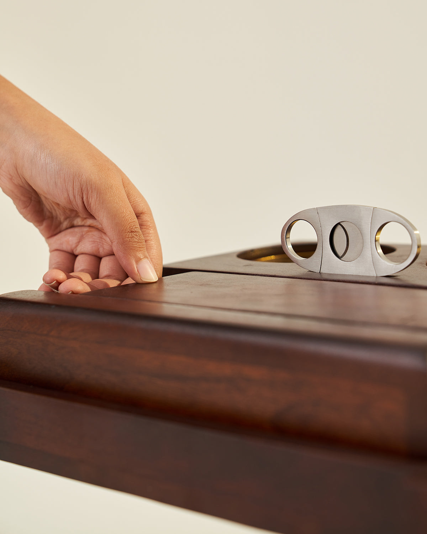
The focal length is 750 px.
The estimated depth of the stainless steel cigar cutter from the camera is 47.0 cm.
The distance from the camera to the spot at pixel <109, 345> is 38.6 cm.
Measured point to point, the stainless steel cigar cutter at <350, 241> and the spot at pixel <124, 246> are 14.3 cm apart.
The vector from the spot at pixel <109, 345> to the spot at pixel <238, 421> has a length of 7.7 cm.
